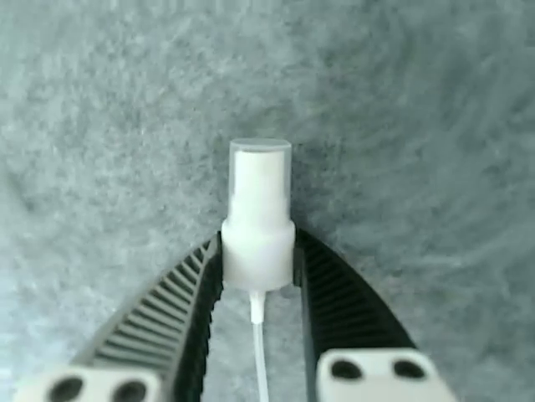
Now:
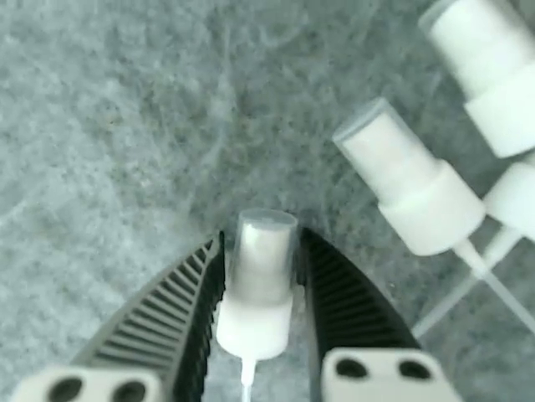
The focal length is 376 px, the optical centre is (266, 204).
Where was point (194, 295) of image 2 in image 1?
on the gripper
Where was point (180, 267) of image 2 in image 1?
on the gripper
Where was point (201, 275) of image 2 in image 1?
on the gripper
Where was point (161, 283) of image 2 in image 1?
on the gripper
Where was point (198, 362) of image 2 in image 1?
on the gripper
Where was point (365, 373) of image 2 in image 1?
on the gripper
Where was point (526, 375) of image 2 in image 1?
out of view
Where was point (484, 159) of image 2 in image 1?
out of view
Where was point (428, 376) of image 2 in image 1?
on the gripper
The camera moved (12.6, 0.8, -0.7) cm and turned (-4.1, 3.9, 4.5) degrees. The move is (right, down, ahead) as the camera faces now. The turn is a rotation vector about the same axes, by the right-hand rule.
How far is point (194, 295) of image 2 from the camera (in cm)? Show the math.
In image 1: it moves with the camera, so can't triangulate
Depth by eye ~ 10.1 cm
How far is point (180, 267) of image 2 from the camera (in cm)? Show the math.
In image 1: it moves with the camera, so can't triangulate
Depth by eye ~ 11.1 cm
